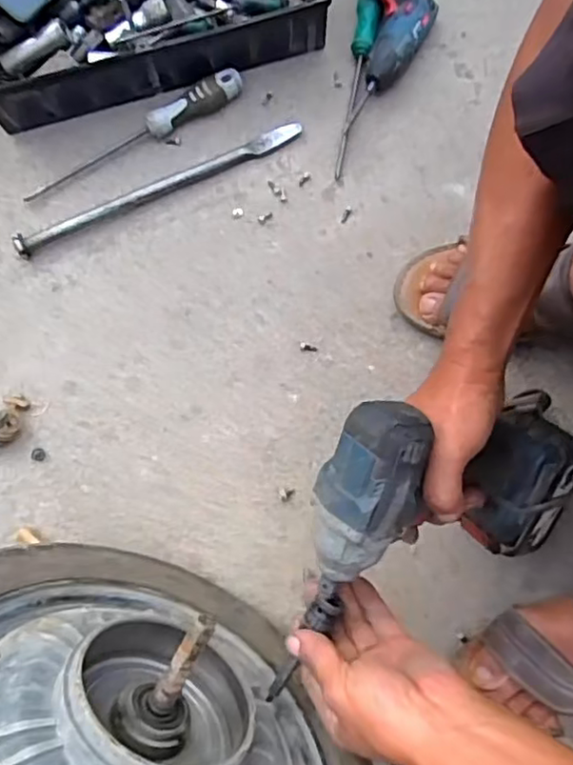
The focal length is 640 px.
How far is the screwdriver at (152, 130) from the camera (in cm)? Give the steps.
Opposite edges: (25, 197), (242, 79)
True size parallel to the image plane ≈ 25.3 cm
Apparent size = √((242 − 25)² + (197 − 79)²) = 247 px
Distance from the camera = focal length × true size / apparent size = 640 × 25.3 / 247 = 65.6 cm
